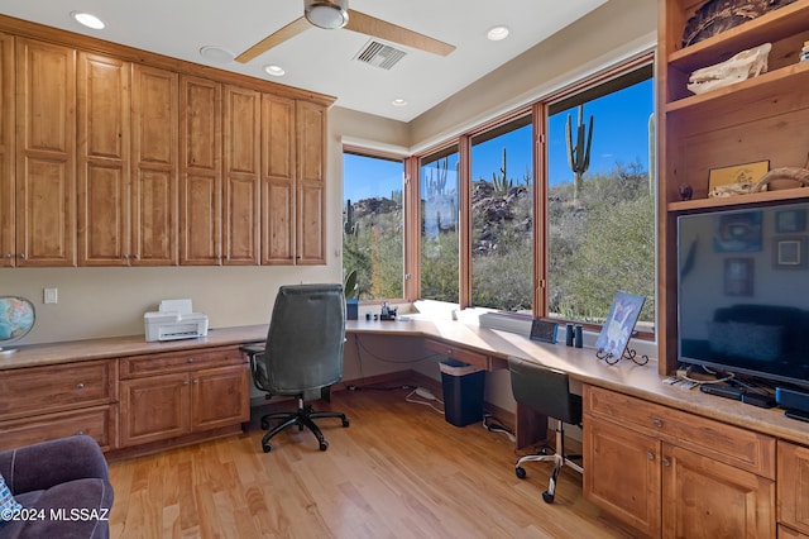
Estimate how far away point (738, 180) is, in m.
1.932
